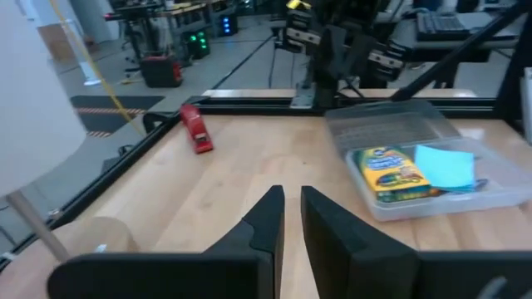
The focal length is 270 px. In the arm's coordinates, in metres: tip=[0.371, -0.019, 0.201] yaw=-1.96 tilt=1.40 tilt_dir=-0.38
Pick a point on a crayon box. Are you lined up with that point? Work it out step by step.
Crayon box: pixel (391, 172)
Where the gripper would land if lowered straight down: below the picture
Error right in the picture ≈ 0.149 m
Error up in the picture ≈ 0.222 m
Picture right, in the arm's axes = (cos(yaw), sin(yaw)) = (cos(-1.96), sin(-1.96)) = (-0.379, -0.925)
Picture up, in the arm's axes = (-sin(yaw), cos(yaw)) = (0.925, -0.379)
Move = error right · picture right + error up · picture up = 0.149 · (-0.379, -0.925) + 0.222 · (0.925, -0.379) = (0.149, -0.222) m
Target = tip + move = (0.371, -0.019) + (0.149, -0.222) = (0.520, -0.241) m
Length of the move = √(0.149² + (-0.222)²) = 0.267 m
Lined up (within 0.02 m)? 0.267 ≥ 0.02, so no
